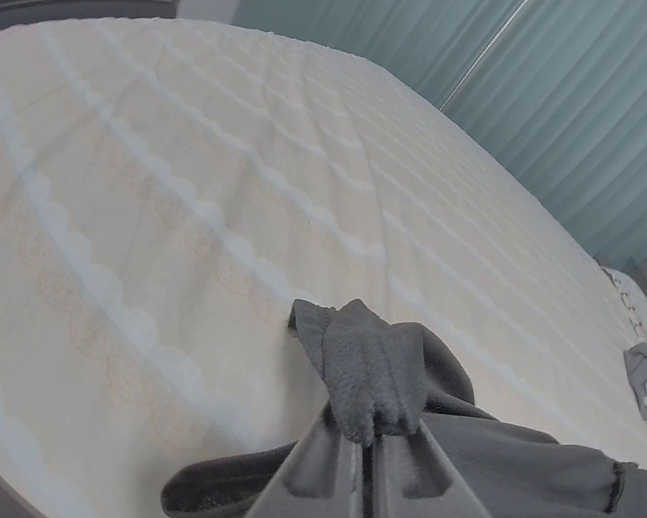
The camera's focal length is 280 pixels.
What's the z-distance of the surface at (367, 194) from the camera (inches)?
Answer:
10.7
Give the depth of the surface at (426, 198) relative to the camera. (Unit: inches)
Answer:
13.8
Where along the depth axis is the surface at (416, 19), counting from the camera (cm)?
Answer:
112.2
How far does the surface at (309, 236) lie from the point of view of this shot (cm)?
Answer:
20.5
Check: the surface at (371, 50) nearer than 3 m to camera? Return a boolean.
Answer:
true
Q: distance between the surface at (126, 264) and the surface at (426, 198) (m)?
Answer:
0.335
